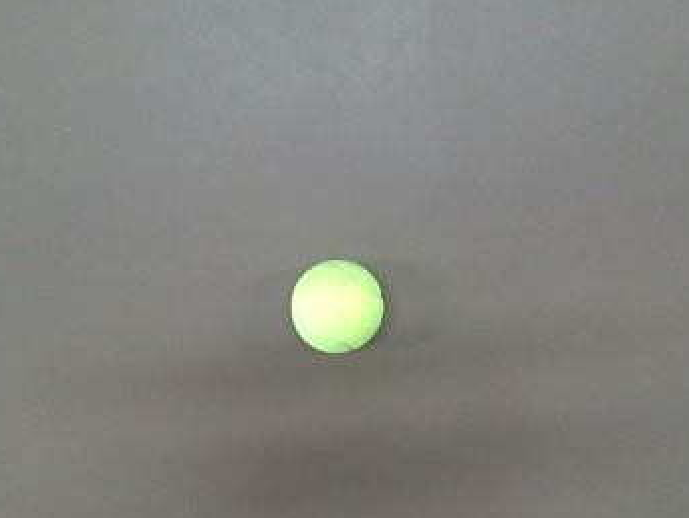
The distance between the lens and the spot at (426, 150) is 57.4 centimetres.
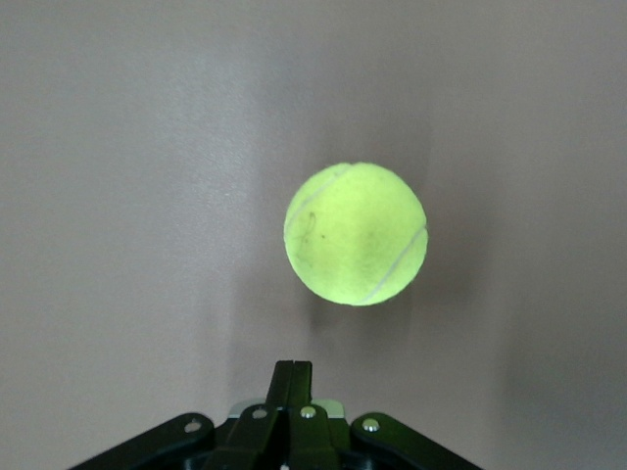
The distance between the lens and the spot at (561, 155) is 20.6 centimetres.
